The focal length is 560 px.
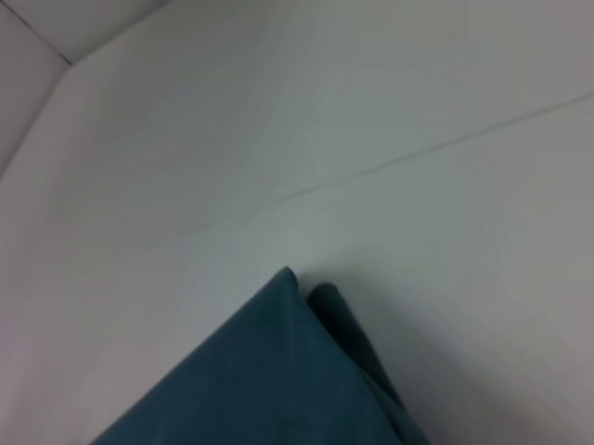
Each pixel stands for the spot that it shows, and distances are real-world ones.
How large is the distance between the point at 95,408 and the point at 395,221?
0.28m

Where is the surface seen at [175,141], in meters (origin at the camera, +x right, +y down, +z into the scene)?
(-0.149, -0.099, 0.665)

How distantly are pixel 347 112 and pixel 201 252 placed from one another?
17.7cm

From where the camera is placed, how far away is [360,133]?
1.511ft

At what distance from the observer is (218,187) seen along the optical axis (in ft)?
1.78

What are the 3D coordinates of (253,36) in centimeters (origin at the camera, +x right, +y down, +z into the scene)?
(-6.1, -23.7, 71.1)

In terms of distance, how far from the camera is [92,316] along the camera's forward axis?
541mm

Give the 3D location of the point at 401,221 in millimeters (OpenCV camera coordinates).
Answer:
(67, -3, 377)

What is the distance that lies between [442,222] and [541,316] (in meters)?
0.09

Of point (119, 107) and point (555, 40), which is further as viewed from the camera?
point (119, 107)

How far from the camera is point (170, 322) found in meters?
0.46

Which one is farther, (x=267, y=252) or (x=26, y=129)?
(x=26, y=129)

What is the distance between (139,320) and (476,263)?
0.30 metres

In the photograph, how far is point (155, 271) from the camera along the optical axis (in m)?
0.52

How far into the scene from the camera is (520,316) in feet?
0.96

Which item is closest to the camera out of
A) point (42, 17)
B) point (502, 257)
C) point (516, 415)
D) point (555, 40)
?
point (516, 415)

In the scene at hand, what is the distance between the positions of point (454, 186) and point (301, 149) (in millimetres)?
169

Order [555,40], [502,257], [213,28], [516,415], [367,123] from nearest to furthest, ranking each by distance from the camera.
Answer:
1. [516,415]
2. [502,257]
3. [555,40]
4. [367,123]
5. [213,28]

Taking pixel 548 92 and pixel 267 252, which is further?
pixel 267 252

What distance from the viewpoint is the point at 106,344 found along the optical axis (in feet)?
1.64

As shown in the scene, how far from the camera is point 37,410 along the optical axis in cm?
50.2

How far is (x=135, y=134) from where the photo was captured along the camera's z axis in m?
0.75

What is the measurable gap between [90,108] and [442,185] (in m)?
0.73
